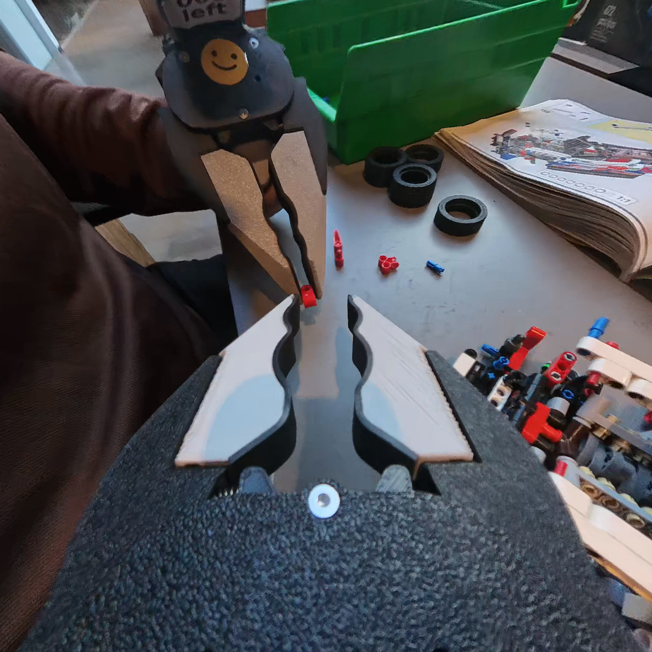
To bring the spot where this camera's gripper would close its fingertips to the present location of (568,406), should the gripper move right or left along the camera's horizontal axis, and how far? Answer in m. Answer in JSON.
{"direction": "right", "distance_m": 0.127}

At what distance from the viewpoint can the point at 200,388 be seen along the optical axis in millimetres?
81

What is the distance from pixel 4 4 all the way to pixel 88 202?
451.9 centimetres

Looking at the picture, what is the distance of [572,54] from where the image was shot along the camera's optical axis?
456 mm

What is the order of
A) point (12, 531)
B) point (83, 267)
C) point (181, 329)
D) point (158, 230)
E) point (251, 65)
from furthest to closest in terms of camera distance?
1. point (158, 230)
2. point (181, 329)
3. point (83, 267)
4. point (251, 65)
5. point (12, 531)

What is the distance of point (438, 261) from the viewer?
0.771 ft

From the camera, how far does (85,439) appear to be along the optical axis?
0.514ft

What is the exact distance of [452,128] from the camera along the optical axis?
1.076ft

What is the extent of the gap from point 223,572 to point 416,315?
0.19m

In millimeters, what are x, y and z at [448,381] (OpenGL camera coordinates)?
(38, -17, -84)

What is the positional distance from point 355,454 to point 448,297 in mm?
137

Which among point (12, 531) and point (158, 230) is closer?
point (12, 531)

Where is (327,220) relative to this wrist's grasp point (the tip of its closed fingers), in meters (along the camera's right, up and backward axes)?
(0.002, 0.091, -0.121)

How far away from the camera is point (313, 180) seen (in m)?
0.17

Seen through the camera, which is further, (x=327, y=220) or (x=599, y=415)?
(x=327, y=220)

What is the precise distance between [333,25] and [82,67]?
426.0cm

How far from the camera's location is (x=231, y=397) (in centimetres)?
7.8

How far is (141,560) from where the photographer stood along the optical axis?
4.4cm

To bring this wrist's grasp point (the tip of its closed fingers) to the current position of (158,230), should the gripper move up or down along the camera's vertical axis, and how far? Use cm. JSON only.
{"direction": "up", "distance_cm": 47.2}

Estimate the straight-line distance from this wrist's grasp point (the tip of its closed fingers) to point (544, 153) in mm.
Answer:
303

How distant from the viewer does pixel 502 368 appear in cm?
16.2

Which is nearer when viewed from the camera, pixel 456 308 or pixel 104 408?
pixel 104 408

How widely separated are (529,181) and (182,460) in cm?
33.1

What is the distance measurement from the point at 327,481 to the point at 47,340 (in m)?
0.18

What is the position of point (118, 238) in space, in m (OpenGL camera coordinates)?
(-0.594, 0.250, -0.781)

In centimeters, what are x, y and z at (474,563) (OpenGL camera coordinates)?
(2.4, -3.8, -4.4)

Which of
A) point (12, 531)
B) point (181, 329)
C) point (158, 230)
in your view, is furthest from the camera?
point (158, 230)
